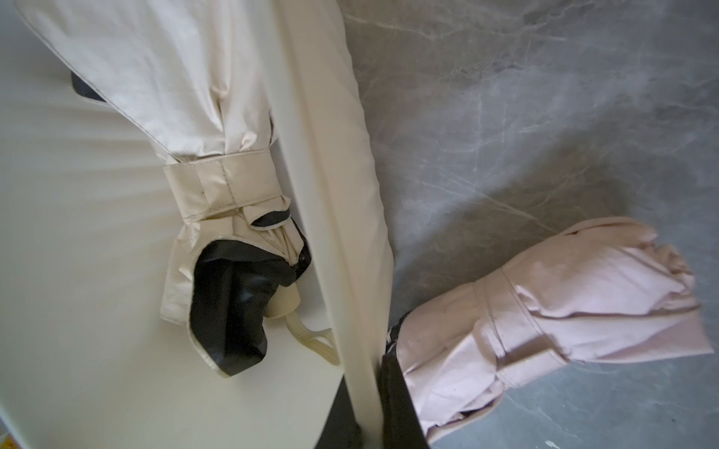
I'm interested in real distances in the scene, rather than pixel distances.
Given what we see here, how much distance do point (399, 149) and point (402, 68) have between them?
0.158 feet

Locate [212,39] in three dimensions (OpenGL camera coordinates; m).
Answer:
(-0.071, 0.080, -0.116)

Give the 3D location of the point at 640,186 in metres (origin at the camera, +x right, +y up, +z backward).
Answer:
(0.159, 0.022, -0.147)

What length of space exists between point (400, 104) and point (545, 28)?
88mm

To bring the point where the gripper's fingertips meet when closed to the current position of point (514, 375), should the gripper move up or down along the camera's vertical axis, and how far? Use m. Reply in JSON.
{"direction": "down", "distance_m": 0.020}

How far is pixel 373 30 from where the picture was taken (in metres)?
0.17

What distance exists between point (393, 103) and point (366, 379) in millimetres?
158

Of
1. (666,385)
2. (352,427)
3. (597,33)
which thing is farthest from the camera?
(666,385)

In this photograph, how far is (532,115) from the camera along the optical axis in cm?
15.3

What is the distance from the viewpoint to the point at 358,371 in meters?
0.06

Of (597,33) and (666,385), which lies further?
(666,385)

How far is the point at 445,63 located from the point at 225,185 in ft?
0.51

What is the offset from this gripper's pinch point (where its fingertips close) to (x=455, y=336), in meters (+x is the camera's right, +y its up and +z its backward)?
(0.046, -0.004, -0.039)

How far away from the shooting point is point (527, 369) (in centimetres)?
12.6

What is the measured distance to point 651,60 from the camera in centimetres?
13.4

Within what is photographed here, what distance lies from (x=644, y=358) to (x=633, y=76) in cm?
13.6

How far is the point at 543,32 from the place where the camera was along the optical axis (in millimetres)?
143

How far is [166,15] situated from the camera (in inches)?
4.43

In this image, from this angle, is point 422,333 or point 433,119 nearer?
point 422,333

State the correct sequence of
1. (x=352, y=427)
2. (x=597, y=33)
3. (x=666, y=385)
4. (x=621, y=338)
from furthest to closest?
1. (x=666, y=385)
2. (x=597, y=33)
3. (x=621, y=338)
4. (x=352, y=427)

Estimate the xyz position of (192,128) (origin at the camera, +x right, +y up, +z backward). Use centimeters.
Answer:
(-10.2, 5.3, -14.7)

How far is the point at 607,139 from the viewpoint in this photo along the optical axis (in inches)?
5.75

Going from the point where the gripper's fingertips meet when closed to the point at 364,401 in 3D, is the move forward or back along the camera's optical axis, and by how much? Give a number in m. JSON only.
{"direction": "back", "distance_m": 0.032}

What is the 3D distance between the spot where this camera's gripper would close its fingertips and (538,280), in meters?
0.09

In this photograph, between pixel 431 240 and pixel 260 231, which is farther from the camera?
pixel 431 240

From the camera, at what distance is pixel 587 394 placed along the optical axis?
0.18 m

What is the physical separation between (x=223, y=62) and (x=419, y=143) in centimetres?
11.9
